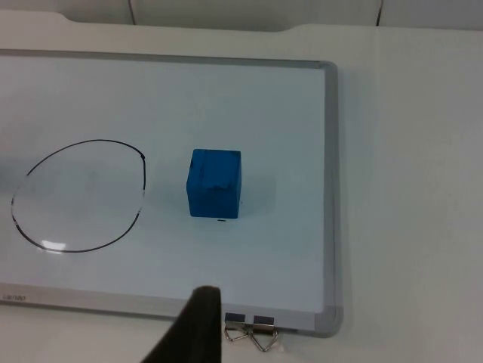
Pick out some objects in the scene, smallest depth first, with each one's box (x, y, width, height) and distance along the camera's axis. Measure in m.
1. blue cube: [186, 149, 56, 70]; 0.442 m
2. whiteboard: [0, 54, 328, 263]; 0.548 m

